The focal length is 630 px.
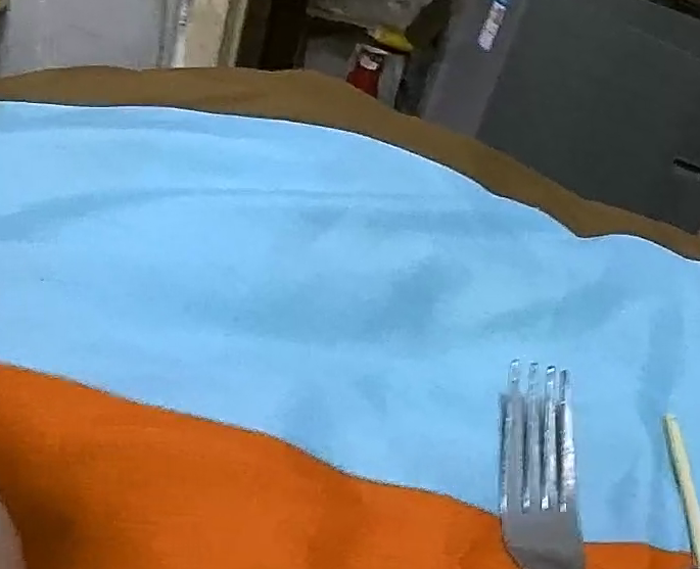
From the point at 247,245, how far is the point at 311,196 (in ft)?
0.113

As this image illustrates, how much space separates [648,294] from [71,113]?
0.254 meters

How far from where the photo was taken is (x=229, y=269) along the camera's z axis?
19.6cm

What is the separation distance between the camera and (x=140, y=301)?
17.8cm

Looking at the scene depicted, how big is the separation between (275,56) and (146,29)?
1275 millimetres

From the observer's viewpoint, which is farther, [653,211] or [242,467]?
[653,211]

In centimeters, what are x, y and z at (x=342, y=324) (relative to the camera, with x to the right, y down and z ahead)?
(-0.2, 1.2, 19.4)

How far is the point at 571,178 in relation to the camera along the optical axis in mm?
1052

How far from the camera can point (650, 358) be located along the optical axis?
0.693 feet

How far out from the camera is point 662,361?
211 millimetres

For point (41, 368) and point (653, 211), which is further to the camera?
point (653, 211)

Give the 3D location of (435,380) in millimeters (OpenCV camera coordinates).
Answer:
(26, 29, 187)

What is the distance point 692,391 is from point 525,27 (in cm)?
83.6

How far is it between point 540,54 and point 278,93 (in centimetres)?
74.7

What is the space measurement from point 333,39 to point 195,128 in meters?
1.711

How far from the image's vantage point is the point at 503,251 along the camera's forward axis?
0.235 m

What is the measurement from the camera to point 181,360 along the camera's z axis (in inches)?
6.59

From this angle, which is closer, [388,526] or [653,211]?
[388,526]

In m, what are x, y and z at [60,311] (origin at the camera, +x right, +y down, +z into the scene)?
(-0.083, 0.004, 0.169)

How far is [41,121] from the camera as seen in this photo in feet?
0.799

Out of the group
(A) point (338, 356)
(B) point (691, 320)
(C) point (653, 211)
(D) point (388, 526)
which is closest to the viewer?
(D) point (388, 526)

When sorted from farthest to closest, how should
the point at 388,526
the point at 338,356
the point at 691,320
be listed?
1. the point at 691,320
2. the point at 338,356
3. the point at 388,526

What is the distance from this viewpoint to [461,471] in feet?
0.535
